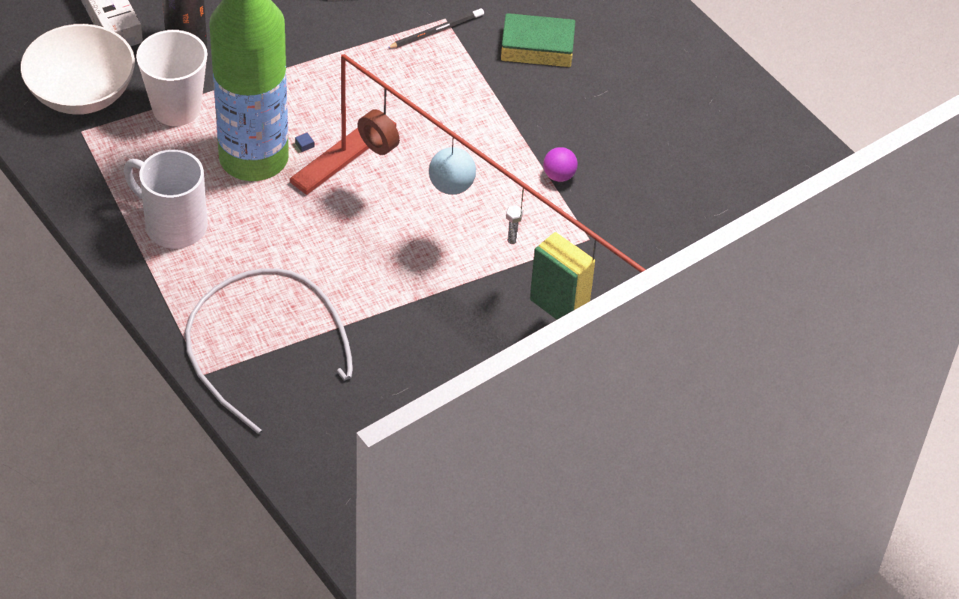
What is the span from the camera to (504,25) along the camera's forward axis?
293.8 cm

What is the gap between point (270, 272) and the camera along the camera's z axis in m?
2.70

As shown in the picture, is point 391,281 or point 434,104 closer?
point 391,281

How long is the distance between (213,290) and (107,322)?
0.92 meters

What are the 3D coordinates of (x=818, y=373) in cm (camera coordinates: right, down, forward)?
(40.3, 8.8, 266.7)

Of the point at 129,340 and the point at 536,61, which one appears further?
the point at 129,340

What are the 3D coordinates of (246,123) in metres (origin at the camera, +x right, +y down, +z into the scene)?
(-0.281, -0.212, 2.708)

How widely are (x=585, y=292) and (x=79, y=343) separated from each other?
1.21 m

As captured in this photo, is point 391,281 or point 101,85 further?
point 101,85

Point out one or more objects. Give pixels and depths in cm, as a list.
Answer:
- pencil (437,28): 295.8 cm
- cup (173,75): 285.6 cm

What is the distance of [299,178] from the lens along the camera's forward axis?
2781mm

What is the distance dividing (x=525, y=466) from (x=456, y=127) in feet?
2.14

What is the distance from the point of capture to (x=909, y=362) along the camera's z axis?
2826 millimetres

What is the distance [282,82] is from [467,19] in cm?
37.6

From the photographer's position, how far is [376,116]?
2.69 meters

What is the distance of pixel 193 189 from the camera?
104.43 inches

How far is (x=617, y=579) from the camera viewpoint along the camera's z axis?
2722 mm

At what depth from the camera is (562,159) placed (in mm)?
2781
